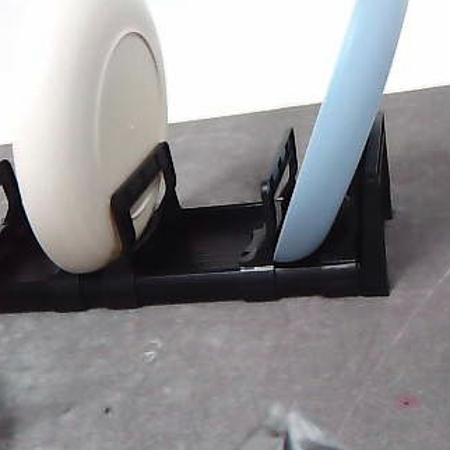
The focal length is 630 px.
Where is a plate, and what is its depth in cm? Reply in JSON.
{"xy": [350, 108], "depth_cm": 31.1}
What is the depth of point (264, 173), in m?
0.593
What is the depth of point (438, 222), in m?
0.455
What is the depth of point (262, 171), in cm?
60.0
